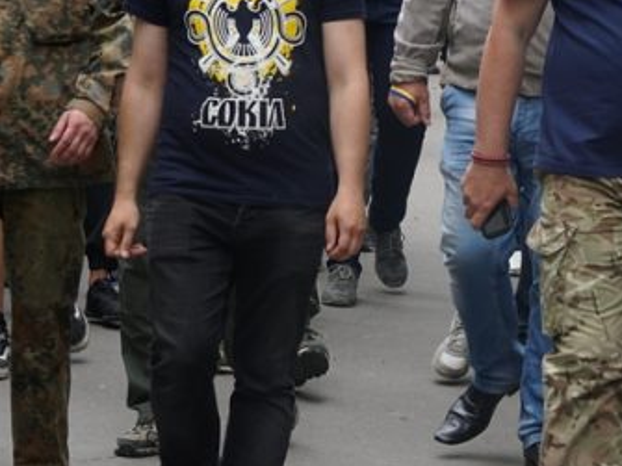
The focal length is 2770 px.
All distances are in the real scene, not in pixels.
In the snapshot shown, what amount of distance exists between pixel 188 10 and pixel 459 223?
67.5 inches

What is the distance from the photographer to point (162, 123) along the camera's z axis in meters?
6.59

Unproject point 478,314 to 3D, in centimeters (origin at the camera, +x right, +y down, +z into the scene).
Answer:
(49, 24, 809)

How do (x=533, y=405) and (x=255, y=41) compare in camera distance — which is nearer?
(x=255, y=41)

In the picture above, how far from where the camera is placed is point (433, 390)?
9.32 metres

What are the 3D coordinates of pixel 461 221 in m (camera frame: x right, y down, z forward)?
(0.43, -0.03, 7.99)

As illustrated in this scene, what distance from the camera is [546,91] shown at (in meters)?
6.58

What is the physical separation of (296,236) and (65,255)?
0.80 meters

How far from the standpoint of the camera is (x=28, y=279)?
276 inches

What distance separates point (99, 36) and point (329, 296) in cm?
411

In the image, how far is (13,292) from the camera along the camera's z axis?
7063 mm

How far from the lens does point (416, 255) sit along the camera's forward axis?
489 inches

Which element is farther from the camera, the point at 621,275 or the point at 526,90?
the point at 526,90

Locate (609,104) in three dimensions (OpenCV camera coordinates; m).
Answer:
(0.69, -0.30, 6.40)

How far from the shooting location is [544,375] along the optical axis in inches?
256

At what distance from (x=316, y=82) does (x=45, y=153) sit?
2.59 feet

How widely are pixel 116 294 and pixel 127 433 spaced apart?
2228 millimetres

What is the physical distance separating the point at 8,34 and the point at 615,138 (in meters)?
1.60

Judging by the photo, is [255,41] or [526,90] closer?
[255,41]

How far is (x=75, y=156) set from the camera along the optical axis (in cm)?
686

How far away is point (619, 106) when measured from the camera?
6384 mm
